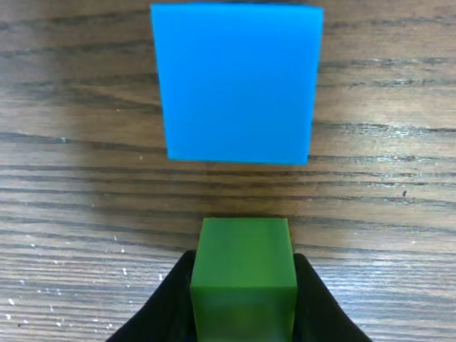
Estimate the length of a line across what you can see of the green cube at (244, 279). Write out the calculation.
Physical span ≈ 2.6 cm
Opposite edges: (190, 279), (296, 279)
Span in pixels = 296 - 190 = 106 px
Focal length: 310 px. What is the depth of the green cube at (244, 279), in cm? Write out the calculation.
Depth = focal length · physical span / span in pixels = 310 · 2.6 / 106 = 7.6 cm
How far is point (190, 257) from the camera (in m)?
0.086
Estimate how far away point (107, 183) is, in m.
0.095
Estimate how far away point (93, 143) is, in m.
0.089
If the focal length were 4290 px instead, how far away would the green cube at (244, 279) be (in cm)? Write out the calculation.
Depth = focal length · physical span / span in pixels = 4290 · 2.6 / 106 = 105.2 cm
